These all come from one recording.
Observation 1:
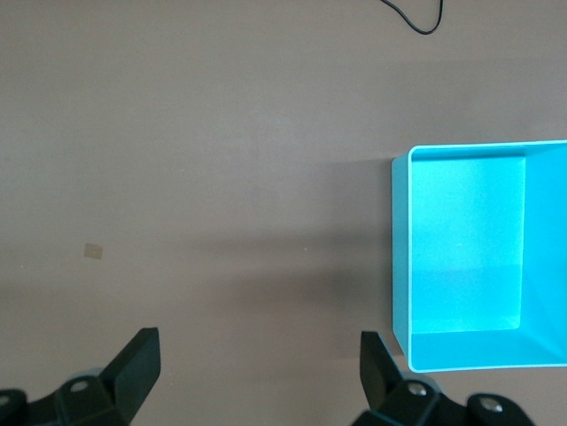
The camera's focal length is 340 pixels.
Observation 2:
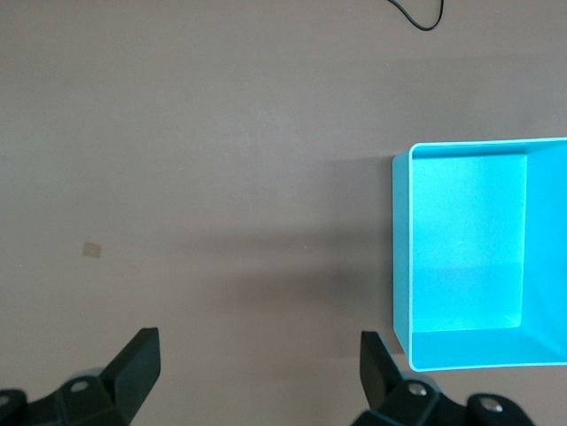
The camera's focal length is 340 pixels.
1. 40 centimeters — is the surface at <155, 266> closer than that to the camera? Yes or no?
no
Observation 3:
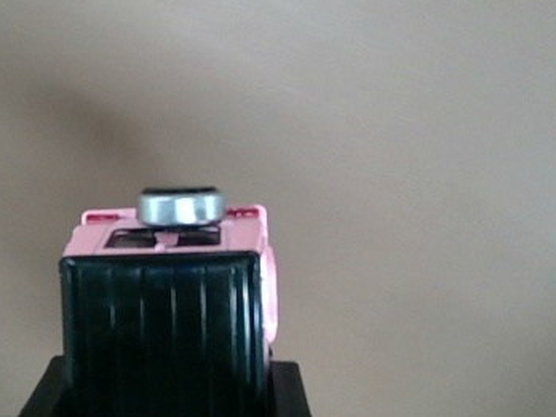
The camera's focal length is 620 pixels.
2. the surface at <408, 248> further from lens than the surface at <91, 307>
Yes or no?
yes
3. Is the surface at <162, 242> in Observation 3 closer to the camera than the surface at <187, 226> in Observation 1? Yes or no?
yes
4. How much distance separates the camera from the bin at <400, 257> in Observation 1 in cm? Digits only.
51.0
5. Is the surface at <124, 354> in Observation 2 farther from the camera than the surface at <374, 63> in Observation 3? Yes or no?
no
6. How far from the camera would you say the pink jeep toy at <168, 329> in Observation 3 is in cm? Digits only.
13.8
